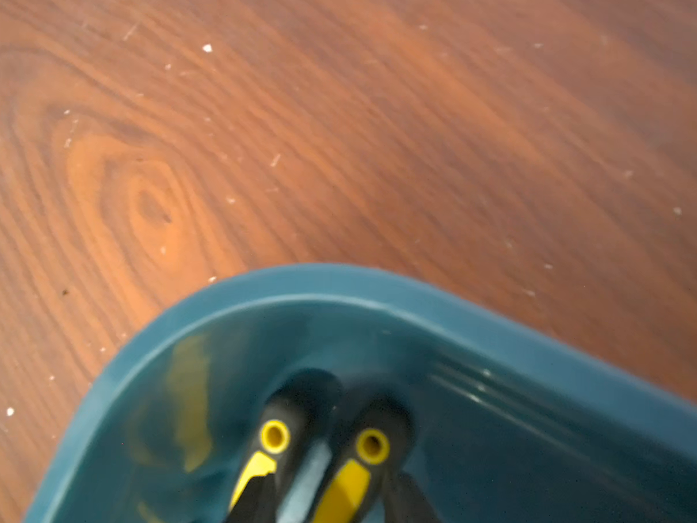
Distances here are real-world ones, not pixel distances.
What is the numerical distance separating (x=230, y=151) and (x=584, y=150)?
0.120 metres

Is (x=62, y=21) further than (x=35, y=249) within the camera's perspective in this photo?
Yes

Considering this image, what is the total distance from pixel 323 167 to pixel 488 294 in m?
0.068

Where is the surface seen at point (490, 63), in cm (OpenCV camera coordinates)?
(4.6, -6.2, 13.9)

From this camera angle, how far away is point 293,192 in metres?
0.141

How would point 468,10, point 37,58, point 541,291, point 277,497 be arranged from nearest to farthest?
point 277,497, point 541,291, point 468,10, point 37,58

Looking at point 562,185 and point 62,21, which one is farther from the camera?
point 62,21

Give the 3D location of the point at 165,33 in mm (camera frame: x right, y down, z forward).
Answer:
(-81, -94, 166)

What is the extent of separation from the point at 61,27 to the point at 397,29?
16.4 cm

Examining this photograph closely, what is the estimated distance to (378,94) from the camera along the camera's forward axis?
14.4cm

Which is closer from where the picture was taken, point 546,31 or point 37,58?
point 546,31

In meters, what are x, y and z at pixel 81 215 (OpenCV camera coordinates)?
(-0.115, -0.019, 0.155)

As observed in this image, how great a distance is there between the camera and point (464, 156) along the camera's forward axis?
0.134 metres

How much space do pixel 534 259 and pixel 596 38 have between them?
0.070 m

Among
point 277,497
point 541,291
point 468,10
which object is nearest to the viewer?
point 277,497

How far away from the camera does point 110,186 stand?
0.155 metres

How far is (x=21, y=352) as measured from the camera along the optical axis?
146 millimetres

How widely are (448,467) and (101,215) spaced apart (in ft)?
0.516

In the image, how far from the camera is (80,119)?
16.5 centimetres

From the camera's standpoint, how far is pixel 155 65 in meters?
0.164

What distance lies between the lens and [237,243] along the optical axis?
0.141 metres

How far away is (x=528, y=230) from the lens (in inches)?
4.98
